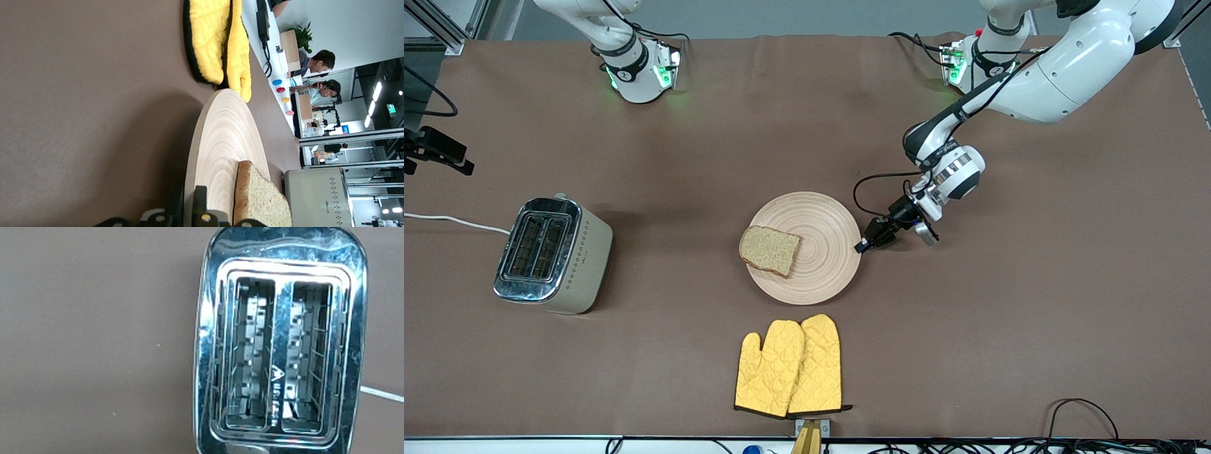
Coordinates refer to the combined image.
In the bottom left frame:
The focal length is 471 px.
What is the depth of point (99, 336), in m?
0.61
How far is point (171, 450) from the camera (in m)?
0.63
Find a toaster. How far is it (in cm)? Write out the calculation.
Position in the image: (278, 363)
Endpoints: (196, 343), (361, 356)
Size in the image = √((361 - 196)² + (356 - 343)²) = 166 px
Real size ≈ 15.5 cm
Depth = focal length · real size / size in the image = 471 · 15.5 / 166 = 44.0 cm
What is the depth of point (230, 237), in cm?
41.8
